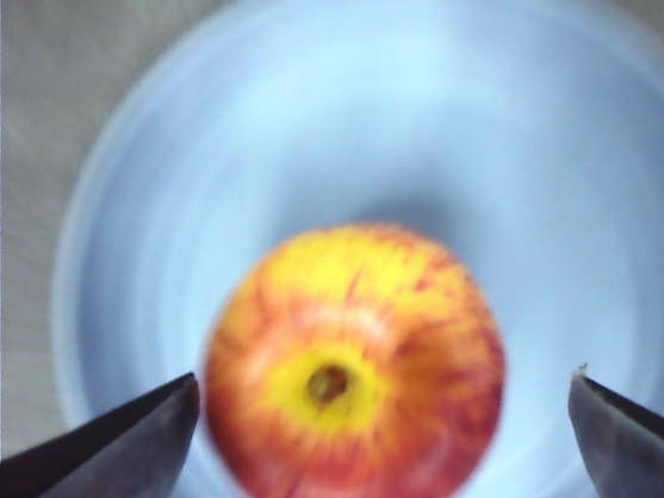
From which side should air be blown at the blue plate located at <572, 155> to move it toward the photo's middle, right or left? right
Pushing the blue plate located at <572, 155> rightward: does that bring it nearer the image centre? no
